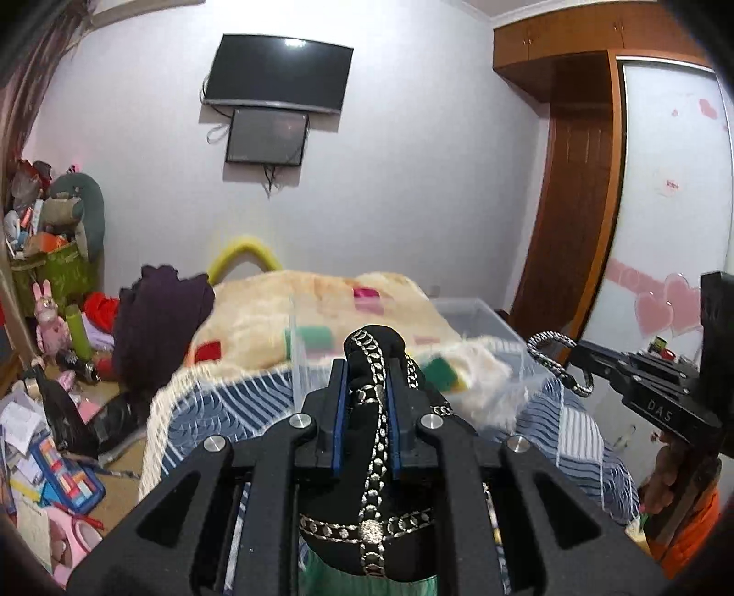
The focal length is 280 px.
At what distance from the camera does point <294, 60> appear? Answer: approximately 103.0 cm
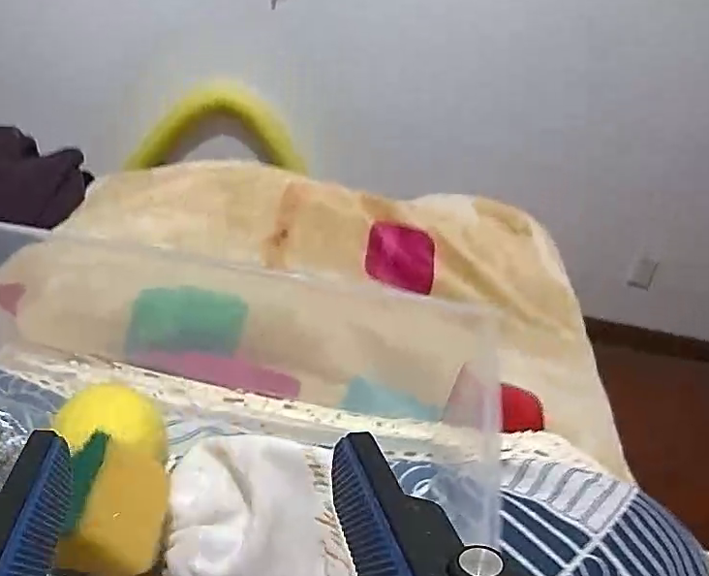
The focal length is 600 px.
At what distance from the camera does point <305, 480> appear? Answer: approximately 19.0 cm
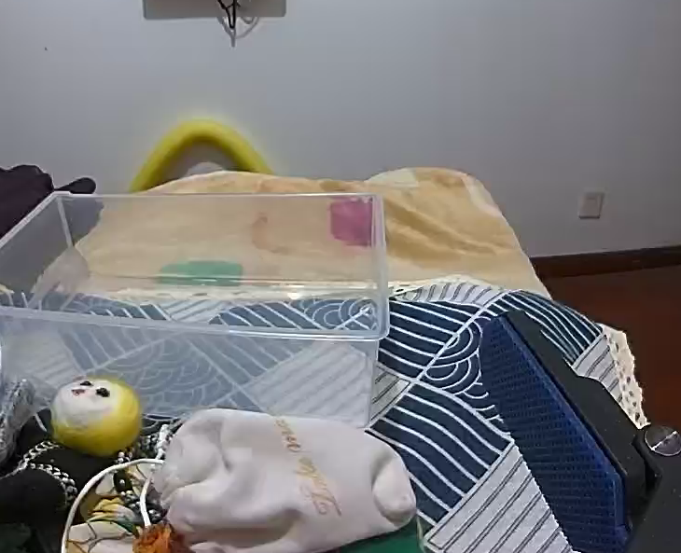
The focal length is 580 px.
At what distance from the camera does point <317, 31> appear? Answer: approximately 152.4 cm
